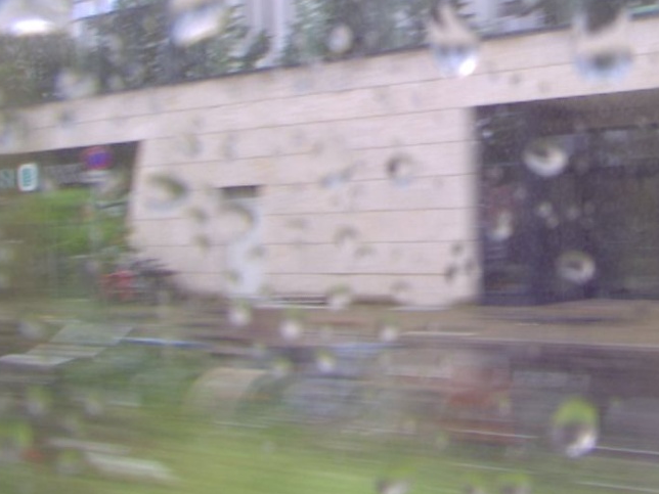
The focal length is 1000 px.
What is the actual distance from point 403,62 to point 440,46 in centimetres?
82

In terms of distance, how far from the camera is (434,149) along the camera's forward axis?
19.4 metres

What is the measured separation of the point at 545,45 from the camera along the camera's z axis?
17.7 m

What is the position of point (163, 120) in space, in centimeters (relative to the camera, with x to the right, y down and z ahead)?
(-381, -286, 2463)

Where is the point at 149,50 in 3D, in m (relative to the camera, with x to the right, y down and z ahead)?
(-4.82, -5.21, 29.05)

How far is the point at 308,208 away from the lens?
2160cm

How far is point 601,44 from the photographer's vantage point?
1692cm

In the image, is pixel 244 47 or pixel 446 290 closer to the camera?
pixel 446 290

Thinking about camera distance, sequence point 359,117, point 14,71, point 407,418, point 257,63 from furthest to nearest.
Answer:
point 257,63, point 359,117, point 407,418, point 14,71

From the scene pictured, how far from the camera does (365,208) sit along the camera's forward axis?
67.4ft

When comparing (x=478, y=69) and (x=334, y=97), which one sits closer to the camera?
(x=478, y=69)

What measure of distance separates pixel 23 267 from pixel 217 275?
61.6ft

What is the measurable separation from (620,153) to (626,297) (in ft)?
9.71

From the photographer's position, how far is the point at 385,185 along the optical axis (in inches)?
794

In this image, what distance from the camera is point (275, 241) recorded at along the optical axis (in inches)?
875

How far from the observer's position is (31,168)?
4.79m

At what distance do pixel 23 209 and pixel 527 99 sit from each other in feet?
47.0

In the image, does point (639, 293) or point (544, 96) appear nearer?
point (544, 96)

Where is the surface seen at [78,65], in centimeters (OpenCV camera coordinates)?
(-628, -446, 2724)

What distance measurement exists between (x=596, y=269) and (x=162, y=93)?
1113 cm

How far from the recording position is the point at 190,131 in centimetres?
2398

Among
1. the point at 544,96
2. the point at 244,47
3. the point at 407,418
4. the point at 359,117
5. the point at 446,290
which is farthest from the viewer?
the point at 244,47

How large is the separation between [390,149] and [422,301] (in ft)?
9.79
